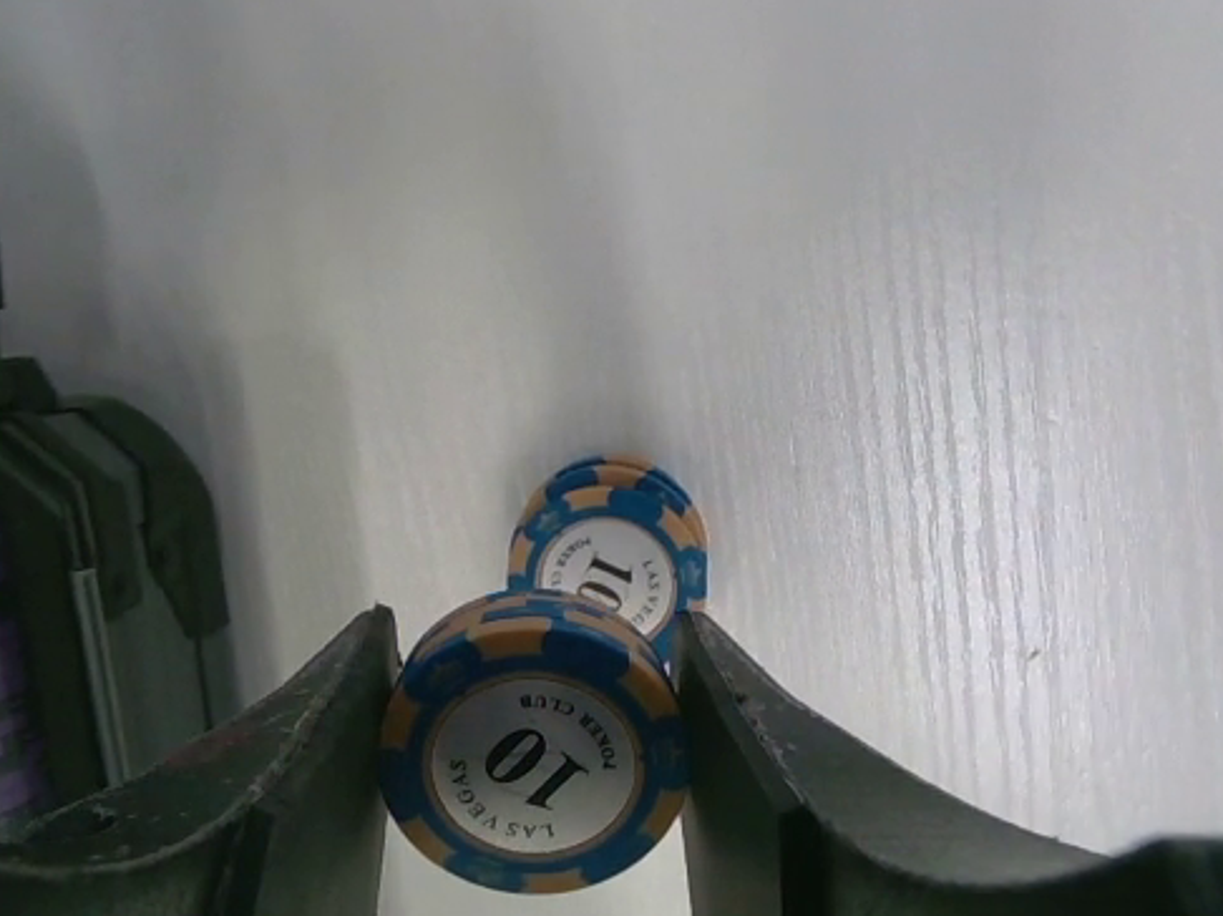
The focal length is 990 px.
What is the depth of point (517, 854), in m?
0.128
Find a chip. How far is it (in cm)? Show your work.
Location: (534, 756)
Opposite edges: (533, 592), (533, 892)
Size in the image = 892 - 592 = 300 px
Real size ≈ 4.0 cm
Distance from the camera = focal length · real size / size in the image = 990 · 4.0 / 300 = 13.2 cm
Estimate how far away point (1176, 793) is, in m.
0.202
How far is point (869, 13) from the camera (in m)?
0.178
